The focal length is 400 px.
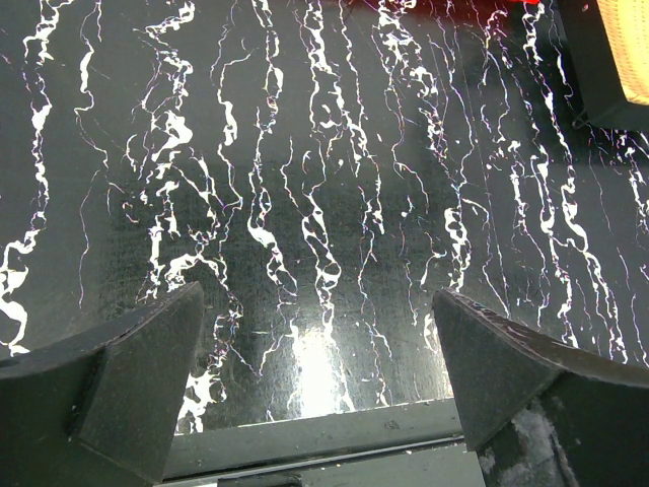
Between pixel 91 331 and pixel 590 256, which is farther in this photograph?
pixel 590 256

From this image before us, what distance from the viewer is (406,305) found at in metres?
0.41

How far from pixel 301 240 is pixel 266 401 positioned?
0.513ft

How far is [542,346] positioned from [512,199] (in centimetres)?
43.3

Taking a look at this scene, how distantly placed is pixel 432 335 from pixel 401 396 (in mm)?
70

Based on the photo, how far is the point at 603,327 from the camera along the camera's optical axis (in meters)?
0.46

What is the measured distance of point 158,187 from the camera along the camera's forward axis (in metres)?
0.39

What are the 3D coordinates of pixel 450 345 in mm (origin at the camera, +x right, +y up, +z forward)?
(43, -33, 134)

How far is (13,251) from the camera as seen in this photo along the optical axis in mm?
342

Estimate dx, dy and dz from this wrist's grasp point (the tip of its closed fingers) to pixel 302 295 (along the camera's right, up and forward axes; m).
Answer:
(-0.021, -0.029, 0.241)

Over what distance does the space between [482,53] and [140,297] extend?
518 millimetres

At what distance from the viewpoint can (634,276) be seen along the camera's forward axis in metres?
0.49

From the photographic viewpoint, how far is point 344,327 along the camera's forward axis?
39.2cm

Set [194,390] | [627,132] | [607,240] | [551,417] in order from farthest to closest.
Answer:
[627,132] > [607,240] > [194,390] > [551,417]

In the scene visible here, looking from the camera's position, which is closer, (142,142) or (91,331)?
(91,331)

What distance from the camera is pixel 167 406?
11.5 centimetres

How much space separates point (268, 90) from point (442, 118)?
0.702 feet

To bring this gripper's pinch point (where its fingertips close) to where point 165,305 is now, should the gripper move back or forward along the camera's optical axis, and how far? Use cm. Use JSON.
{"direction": "back", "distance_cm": 3.4}

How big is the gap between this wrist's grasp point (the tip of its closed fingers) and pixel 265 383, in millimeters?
244

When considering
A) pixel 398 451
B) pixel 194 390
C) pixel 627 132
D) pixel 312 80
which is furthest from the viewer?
pixel 627 132

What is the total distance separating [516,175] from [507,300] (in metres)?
0.16

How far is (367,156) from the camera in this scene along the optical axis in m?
0.45

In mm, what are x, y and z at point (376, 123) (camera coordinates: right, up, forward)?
(59, 145, 462)

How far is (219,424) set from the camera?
1.132 feet

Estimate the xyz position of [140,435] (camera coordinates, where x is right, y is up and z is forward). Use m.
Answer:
(-0.046, -0.047, 0.097)

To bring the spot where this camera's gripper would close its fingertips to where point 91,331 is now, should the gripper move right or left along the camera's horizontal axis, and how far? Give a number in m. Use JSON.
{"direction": "left", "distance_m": 0.055}

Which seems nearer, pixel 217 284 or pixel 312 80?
pixel 217 284
